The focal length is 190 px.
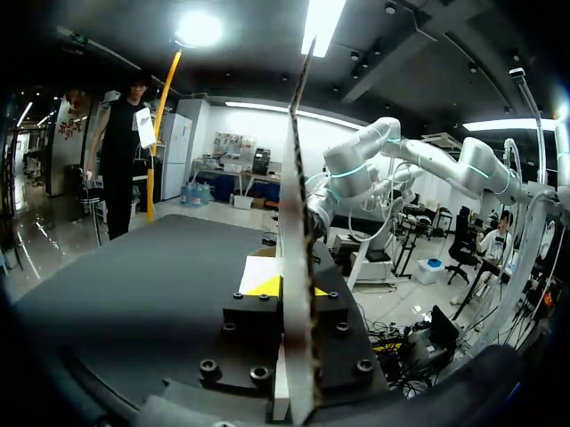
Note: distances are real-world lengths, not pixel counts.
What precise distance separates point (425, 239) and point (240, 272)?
549.2cm

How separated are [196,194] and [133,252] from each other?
3.41 metres

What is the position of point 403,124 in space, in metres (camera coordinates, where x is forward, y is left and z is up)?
(4.185, -3.281, 2.367)

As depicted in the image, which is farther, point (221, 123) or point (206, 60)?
point (221, 123)

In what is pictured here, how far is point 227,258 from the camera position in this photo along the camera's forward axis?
47.8 cm

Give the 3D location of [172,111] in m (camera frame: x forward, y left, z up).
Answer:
(3.853, 3.046, 2.596)

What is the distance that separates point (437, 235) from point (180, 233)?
6.59 metres

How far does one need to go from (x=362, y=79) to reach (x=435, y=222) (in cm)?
460.3

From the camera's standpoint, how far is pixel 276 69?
329.9cm

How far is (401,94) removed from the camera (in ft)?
9.87

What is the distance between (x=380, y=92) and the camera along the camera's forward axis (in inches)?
128.19

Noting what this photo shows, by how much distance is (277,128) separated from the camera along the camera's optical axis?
15.159 feet

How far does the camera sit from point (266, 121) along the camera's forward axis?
4.58m

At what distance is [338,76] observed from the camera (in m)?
3.23

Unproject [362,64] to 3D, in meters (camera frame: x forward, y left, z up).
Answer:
(2.347, -1.322, 2.505)

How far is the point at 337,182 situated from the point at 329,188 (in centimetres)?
3.8

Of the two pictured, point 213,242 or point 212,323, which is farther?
point 213,242

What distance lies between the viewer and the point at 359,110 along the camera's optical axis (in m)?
4.16

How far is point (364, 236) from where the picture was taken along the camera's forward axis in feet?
4.76

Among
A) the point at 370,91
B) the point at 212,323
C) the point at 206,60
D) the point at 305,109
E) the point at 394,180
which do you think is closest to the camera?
the point at 212,323

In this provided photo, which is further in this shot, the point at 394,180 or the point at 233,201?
the point at 233,201

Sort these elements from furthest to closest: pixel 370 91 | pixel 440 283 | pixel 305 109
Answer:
pixel 305 109 > pixel 370 91 > pixel 440 283

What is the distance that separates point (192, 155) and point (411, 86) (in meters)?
5.17
